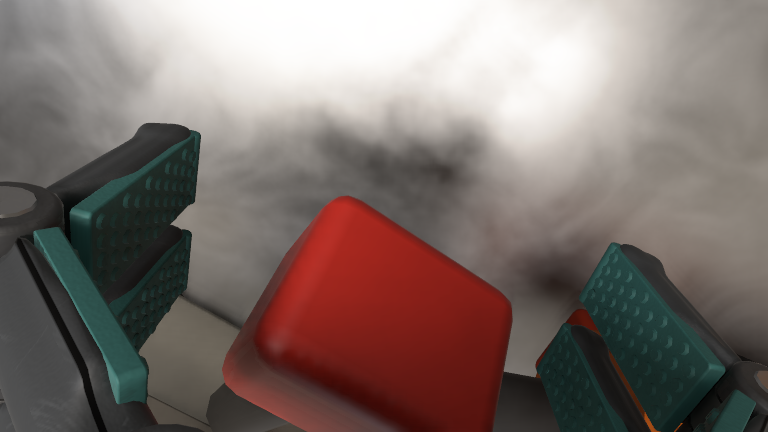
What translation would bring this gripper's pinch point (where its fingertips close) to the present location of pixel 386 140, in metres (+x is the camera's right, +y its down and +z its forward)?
(0.000, -0.052, 0.103)

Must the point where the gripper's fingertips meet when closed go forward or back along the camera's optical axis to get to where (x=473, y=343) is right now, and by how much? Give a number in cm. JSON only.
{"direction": "back", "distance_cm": 4.2}

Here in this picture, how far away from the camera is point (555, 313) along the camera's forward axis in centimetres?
27.5

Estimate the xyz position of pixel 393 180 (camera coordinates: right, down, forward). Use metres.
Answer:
(0.005, -0.019, 0.247)

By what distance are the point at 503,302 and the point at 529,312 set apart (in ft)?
0.615

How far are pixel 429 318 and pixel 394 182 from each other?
16.1 cm

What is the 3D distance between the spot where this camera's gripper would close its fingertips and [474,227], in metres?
0.130

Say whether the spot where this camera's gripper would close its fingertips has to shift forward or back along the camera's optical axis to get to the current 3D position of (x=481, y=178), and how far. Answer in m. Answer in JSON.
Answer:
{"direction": "forward", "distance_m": 0.109}

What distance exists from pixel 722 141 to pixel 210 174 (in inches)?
10.28

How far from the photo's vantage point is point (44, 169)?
254 millimetres

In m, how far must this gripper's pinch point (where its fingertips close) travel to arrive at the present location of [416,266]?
0.041

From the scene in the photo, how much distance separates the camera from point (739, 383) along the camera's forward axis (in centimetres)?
8.6

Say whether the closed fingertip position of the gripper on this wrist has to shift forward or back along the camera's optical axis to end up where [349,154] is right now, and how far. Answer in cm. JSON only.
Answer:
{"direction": "forward", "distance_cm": 10.7}

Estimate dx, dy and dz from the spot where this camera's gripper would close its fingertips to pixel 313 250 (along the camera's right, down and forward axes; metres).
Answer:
(-0.015, -0.008, -0.048)

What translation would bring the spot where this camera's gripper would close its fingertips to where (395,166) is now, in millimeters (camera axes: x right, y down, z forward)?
(4, -40, 108)

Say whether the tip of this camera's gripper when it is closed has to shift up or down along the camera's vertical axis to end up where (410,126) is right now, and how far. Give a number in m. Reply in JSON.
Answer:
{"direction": "up", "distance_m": 0.059}

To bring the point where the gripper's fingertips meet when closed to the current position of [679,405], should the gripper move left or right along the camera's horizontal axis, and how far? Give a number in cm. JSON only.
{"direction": "right", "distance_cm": 5.8}

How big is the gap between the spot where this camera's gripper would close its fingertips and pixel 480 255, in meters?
0.138

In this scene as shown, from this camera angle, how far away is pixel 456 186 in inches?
9.71

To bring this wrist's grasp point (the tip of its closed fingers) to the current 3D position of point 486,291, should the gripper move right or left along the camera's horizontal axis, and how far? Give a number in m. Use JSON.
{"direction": "right", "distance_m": 0.021}
